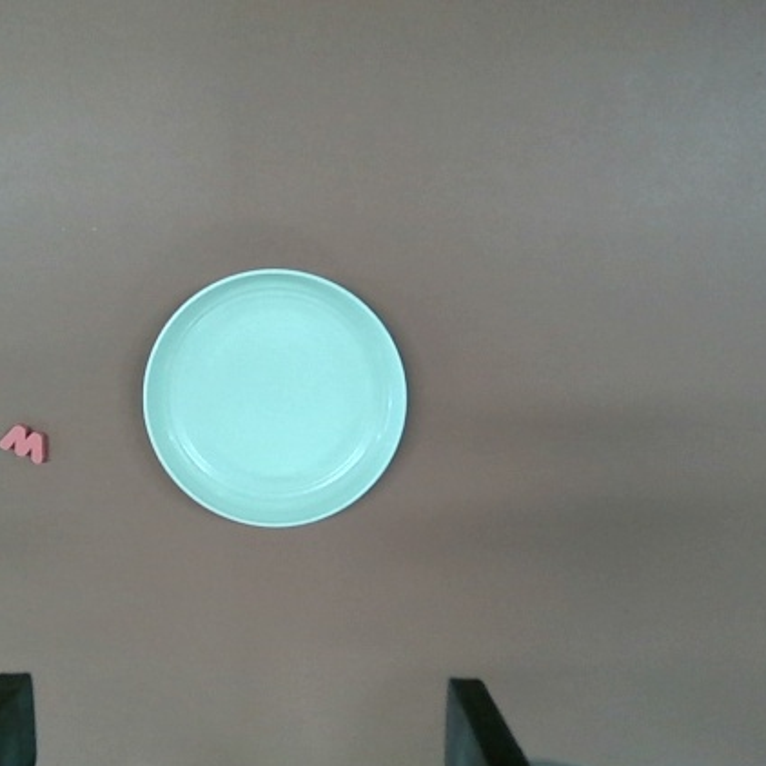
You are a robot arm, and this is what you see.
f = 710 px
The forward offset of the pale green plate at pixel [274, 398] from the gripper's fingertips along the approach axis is 39.6 centimetres.
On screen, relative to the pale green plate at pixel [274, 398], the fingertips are lower.
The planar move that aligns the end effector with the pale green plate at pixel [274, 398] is 0.0 centimetres to the right and 4.6 centimetres up.
